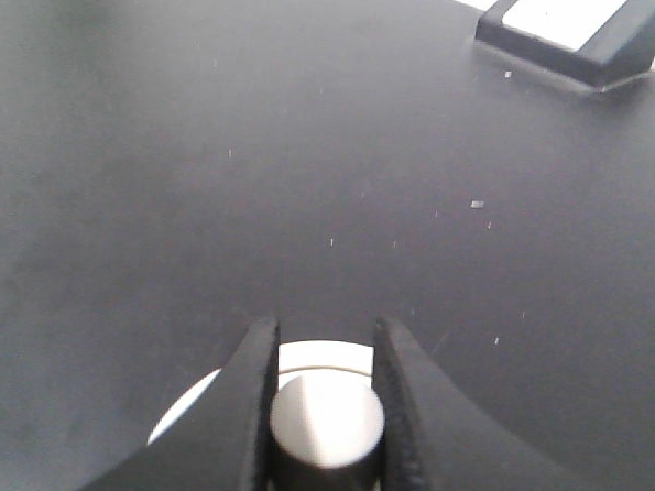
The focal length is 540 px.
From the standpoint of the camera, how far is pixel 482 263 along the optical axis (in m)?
0.31

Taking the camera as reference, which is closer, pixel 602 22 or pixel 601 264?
pixel 601 264

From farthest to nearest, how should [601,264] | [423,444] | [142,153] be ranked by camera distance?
[142,153], [601,264], [423,444]

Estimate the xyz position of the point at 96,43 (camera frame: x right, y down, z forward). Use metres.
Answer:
(-0.229, -0.201, 0.534)

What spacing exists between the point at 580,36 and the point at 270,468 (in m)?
0.51

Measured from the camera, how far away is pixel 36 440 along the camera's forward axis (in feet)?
0.73

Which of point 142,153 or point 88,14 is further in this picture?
point 88,14

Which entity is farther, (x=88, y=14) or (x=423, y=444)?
(x=88, y=14)

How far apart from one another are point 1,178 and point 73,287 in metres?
0.13

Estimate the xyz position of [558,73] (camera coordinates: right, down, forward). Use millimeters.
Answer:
(212, -159, 498)

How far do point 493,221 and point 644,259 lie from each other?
0.08m

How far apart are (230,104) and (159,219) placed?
6.11 inches

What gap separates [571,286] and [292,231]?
15.7 centimetres

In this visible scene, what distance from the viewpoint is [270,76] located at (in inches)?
19.14

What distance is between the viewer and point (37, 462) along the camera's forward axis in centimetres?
21.5

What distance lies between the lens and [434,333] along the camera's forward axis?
10.53 inches

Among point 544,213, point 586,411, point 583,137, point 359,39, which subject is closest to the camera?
point 586,411

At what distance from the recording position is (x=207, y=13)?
608 millimetres

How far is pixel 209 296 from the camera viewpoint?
28.2 cm

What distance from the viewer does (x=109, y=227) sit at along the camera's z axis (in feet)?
1.06

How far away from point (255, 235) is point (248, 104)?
16.8 cm

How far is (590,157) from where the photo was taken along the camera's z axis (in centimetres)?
39.2

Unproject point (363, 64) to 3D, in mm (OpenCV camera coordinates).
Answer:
(35, -173, 512)
